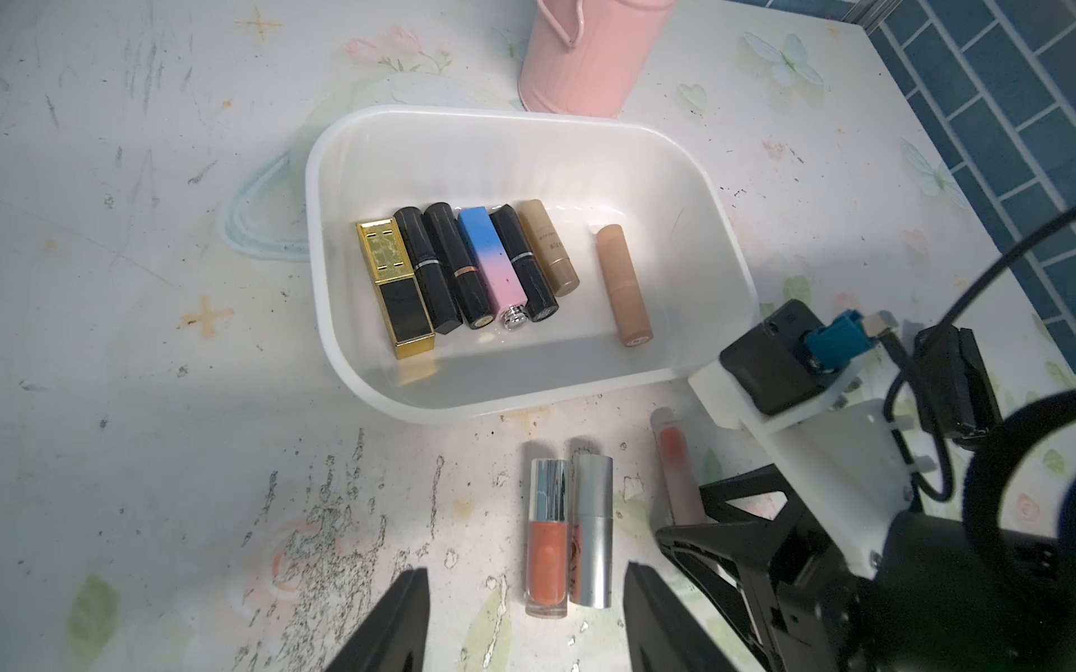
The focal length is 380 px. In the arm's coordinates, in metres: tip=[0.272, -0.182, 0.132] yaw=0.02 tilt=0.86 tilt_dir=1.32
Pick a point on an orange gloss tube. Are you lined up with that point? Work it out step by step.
Orange gloss tube: at (547, 541)
Spot straight below the gripper: (459, 538)
Error right in the image ≈ 0.046 m
Error up in the image ≈ -0.001 m
Image right, in the arm's axes = (cos(yaw), sin(yaw)) = (cos(0.02), sin(0.02)) = (1.000, 0.020)
Image up, in the arm's axes = (-sin(yaw), cos(yaw)) = (-0.020, 1.000)
Move = error right * image right + error up * image up = 0.046 * (1.000, 0.020) + (-0.001) * (-0.020, 1.000) = (0.046, 0.000) m
New position = tip + move = (0.272, -0.182) + (0.046, 0.000) = (0.318, -0.182) m
Distance to move = sqrt(0.046^2 + 0.000^2) = 0.046 m
Lined up (within 0.02 m)? 0.046 >= 0.02, so no
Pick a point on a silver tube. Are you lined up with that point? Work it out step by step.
Silver tube: at (590, 535)
Spot straight below the gripper: (459, 538)
Error right in the image ≈ 0.070 m
Error up in the image ≈ 0.001 m
Image right, in the arm's axes = (cos(yaw), sin(yaw)) = (cos(0.02), sin(0.02)) = (1.000, 0.020)
Image up, in the arm's axes = (-sin(yaw), cos(yaw)) = (-0.020, 1.000)
Move = error right * image right + error up * image up = 0.070 * (1.000, 0.020) + 0.001 * (-0.020, 1.000) = (0.070, 0.002) m
New position = tip + move = (0.272, -0.182) + (0.070, 0.002) = (0.342, -0.180) m
Distance to move = sqrt(0.070^2 + 0.002^2) = 0.070 m
Lined up (within 0.02 m)? 0.070 >= 0.02, so no
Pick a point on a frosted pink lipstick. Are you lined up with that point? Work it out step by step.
Frosted pink lipstick: at (674, 465)
Spot straight below the gripper: (459, 538)
Error right in the image ≈ 0.135 m
Error up in the image ≈ 0.037 m
Image right, in the arm's axes = (cos(yaw), sin(yaw)) = (cos(0.02), sin(0.02)) = (1.000, 0.020)
Image up, in the arm's axes = (-sin(yaw), cos(yaw)) = (-0.020, 1.000)
Move = error right * image right + error up * image up = 0.135 * (1.000, 0.020) + 0.037 * (-0.020, 1.000) = (0.134, 0.040) m
New position = tip + move = (0.272, -0.182) + (0.134, 0.040) = (0.406, -0.142) m
Distance to move = sqrt(0.134^2 + 0.040^2) = 0.140 m
Lined up (within 0.02 m)? 0.140 >= 0.02, so no
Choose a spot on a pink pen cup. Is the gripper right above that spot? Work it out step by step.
Pink pen cup: at (588, 57)
Spot straight below the gripper: (459, 538)
Error right in the image ≈ 0.065 m
Error up in the image ≈ 0.291 m
Image right, in the arm's axes = (cos(yaw), sin(yaw)) = (cos(0.02), sin(0.02)) = (1.000, 0.020)
Image up, in the arm's axes = (-sin(yaw), cos(yaw)) = (-0.020, 1.000)
Move = error right * image right + error up * image up = 0.065 * (1.000, 0.020) + 0.291 * (-0.020, 1.000) = (0.059, 0.292) m
New position = tip + move = (0.272, -0.182) + (0.059, 0.292) = (0.331, 0.110) m
Distance to move = sqrt(0.059^2 + 0.292^2) = 0.298 m
Lined up (within 0.02 m)? 0.298 >= 0.02, so no
